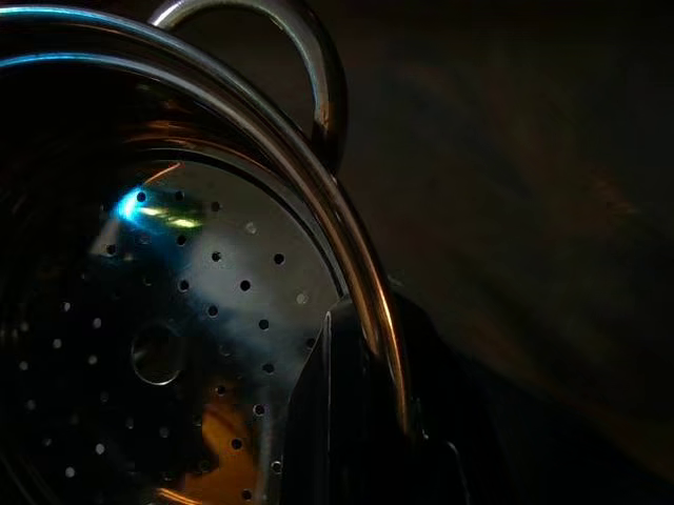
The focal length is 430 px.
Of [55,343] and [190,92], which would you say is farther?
[55,343]

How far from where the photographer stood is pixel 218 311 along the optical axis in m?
0.173

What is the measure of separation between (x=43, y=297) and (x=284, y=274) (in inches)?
4.41

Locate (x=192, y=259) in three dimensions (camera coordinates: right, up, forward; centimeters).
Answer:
(-5.9, -0.6, 17.5)

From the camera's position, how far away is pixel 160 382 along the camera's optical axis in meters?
0.183

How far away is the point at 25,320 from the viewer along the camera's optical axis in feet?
0.615

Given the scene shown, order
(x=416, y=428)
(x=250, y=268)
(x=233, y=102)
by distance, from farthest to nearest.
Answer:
(x=250, y=268) → (x=233, y=102) → (x=416, y=428)

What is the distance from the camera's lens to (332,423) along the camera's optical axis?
66 millimetres

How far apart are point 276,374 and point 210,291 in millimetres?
43

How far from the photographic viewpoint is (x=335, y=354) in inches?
2.97

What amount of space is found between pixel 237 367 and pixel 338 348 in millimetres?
110

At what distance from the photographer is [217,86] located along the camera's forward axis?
0.308 feet

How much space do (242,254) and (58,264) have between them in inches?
3.39

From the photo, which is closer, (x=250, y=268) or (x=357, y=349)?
(x=357, y=349)

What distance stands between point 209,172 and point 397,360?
12.9 cm

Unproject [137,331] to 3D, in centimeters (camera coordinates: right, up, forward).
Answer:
(-8.5, -3.7, 18.0)

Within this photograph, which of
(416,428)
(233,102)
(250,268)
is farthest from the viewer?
(250,268)

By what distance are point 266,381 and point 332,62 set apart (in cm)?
12.1

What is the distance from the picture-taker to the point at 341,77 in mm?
105

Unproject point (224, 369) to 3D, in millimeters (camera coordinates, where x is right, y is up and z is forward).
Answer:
(-46, -52, 175)

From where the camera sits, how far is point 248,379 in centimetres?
17.1

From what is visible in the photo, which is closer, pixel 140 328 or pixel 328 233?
pixel 328 233

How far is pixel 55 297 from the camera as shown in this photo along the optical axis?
0.612ft
